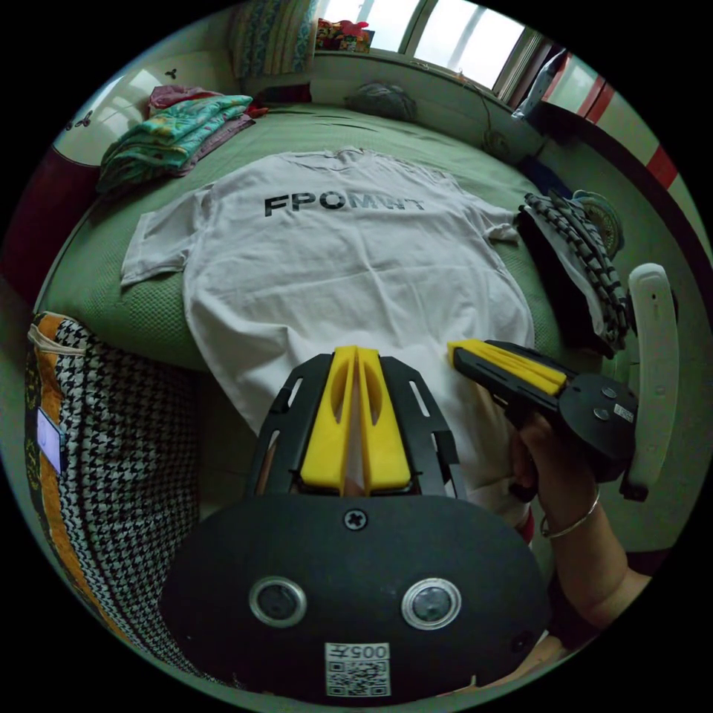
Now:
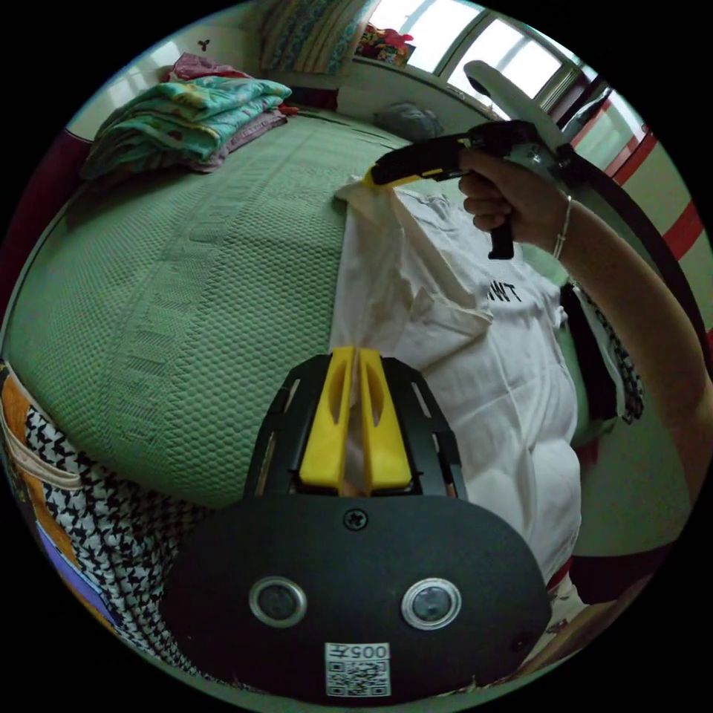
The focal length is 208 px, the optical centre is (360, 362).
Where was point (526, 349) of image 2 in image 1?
[417, 243]
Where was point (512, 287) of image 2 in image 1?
[418, 201]
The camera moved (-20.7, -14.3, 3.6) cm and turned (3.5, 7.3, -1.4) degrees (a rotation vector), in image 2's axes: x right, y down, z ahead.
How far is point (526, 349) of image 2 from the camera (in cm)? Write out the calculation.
Same point in image 1: (417, 243)
Lens distortion: too large to triangulate
Depth by eye ≈ 26.7 cm
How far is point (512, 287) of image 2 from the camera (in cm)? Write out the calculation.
Same point in image 1: (418, 201)
Lens distortion: too large to triangulate
Depth by eye ≈ 31.1 cm
